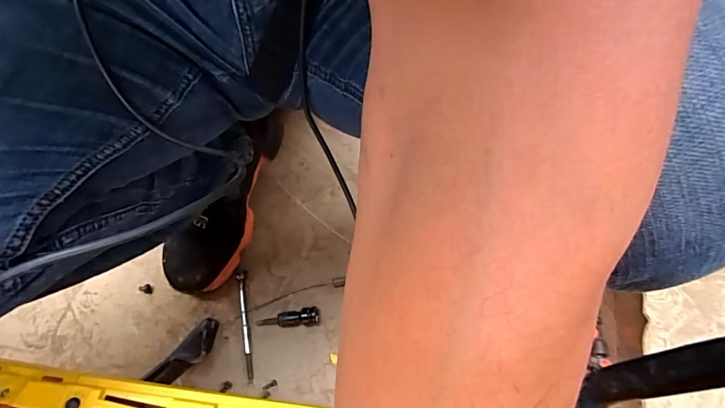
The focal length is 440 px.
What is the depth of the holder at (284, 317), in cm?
54.7
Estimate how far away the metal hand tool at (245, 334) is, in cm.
54.9
